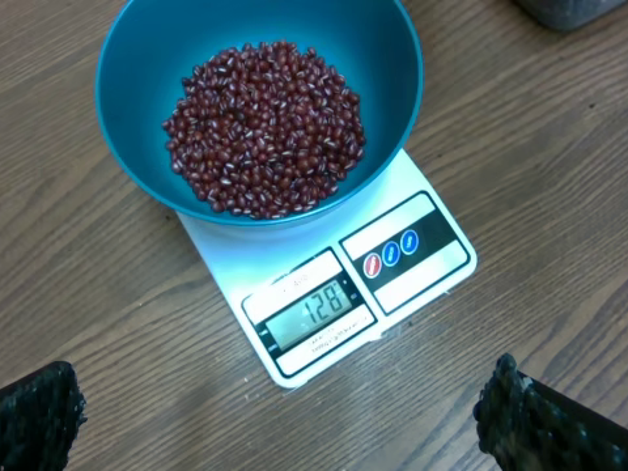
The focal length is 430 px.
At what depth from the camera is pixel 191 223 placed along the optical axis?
0.900ft

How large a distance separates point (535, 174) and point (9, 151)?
0.393 metres

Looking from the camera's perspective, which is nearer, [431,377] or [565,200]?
[431,377]

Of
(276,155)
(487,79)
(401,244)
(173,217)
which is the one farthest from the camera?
(487,79)

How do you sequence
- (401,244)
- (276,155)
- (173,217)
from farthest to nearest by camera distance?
1. (173,217)
2. (401,244)
3. (276,155)

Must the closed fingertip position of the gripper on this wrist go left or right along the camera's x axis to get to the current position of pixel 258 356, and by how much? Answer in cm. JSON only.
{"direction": "left", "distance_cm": 2.9}

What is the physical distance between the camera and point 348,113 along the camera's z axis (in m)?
0.271

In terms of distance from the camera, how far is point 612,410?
10.61 inches

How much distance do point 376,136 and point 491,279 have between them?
12.4cm

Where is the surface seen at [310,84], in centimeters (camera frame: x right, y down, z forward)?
(-0.2, -9.6, 27.1)

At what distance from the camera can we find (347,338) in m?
0.263

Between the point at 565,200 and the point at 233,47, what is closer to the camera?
the point at 233,47

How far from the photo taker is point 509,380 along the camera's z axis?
0.298 ft

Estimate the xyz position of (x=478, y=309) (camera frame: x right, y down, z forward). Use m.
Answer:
(0.107, 0.048, 0.284)

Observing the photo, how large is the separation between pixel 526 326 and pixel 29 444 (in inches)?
11.08

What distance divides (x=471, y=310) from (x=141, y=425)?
22.4cm

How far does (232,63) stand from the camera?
27.0 centimetres

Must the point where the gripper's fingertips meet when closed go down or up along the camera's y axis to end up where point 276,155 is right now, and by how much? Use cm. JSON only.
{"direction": "up", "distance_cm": 8.2}

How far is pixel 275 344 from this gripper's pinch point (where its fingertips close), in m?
0.169

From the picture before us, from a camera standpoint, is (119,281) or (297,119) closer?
(297,119)

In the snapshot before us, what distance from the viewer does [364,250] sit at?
10.78 inches

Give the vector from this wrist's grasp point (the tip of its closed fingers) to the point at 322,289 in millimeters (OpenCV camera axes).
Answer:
(12, 0, 173)

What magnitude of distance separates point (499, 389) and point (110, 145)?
19.0cm

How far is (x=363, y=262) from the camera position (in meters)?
0.273

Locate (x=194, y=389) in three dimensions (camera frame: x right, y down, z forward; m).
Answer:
(-0.077, 0.098, 0.267)

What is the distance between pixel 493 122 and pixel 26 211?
351 millimetres

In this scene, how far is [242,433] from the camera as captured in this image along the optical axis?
260 millimetres
